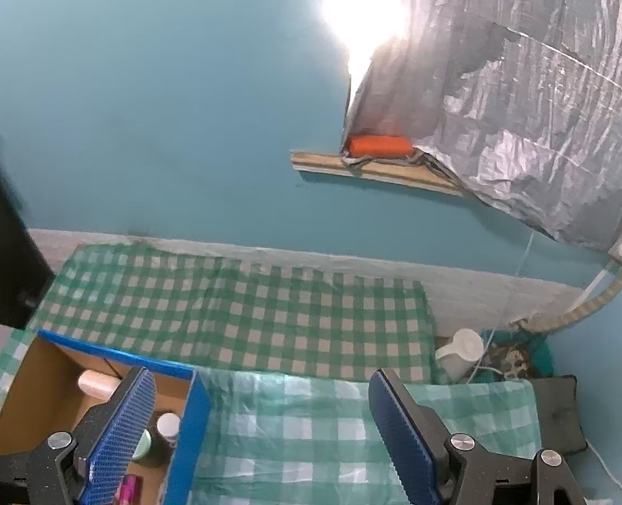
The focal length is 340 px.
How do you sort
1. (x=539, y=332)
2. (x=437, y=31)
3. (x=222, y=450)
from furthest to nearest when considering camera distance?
1. (x=539, y=332)
2. (x=437, y=31)
3. (x=222, y=450)

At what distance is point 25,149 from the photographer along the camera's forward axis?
71.4cm

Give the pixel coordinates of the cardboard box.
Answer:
(189,440)

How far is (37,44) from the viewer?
0.494m

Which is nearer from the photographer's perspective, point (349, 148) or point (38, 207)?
point (349, 148)

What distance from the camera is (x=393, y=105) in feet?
2.306

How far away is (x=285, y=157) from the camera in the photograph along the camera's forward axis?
2.478 feet

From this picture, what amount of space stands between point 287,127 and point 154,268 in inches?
23.04

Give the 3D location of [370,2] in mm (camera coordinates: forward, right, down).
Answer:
(504, 129, -469)

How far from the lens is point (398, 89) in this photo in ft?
2.195

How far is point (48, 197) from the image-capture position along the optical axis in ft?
2.797

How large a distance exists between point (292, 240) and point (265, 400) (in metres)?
0.588

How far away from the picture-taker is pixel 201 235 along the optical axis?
3.134ft

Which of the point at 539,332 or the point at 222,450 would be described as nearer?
the point at 222,450

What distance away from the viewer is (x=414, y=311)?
913 millimetres

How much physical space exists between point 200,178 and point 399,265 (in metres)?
0.601

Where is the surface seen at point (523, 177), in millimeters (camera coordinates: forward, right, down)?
(670, 501, -182)

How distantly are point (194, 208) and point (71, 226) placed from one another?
0.502 meters
